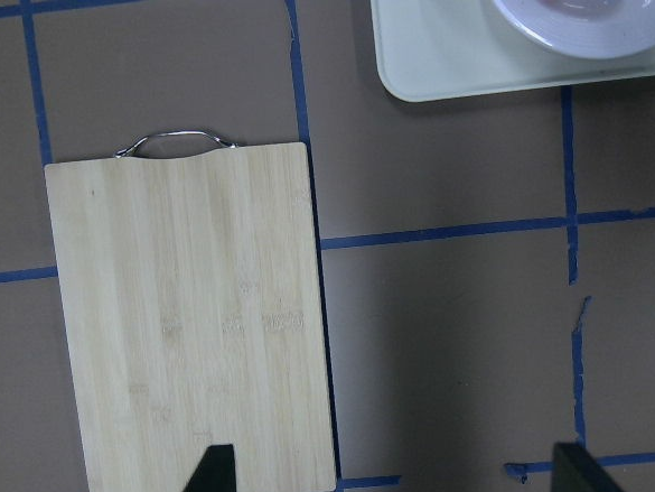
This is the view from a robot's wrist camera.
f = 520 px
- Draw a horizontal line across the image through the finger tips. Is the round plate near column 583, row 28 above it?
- Yes
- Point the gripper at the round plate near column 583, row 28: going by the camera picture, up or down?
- Up
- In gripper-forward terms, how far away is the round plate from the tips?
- 33.0 cm
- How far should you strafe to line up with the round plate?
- Right by 19.3 cm
